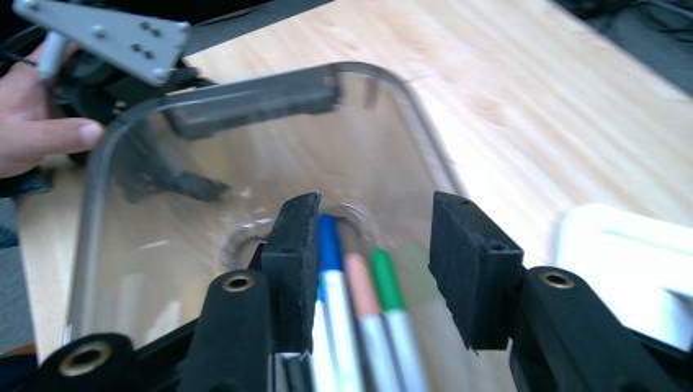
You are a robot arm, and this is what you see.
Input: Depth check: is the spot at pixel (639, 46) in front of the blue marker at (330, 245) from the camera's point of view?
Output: no
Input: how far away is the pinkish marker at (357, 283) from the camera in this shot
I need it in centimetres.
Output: about 24.7 cm
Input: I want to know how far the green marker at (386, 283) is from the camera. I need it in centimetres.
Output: about 24.7 cm
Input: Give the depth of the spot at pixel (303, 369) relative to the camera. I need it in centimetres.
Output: about 22.0 cm
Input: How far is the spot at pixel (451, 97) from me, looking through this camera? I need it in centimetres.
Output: about 35.5 cm
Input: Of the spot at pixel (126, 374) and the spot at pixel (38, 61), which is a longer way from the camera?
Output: the spot at pixel (38, 61)
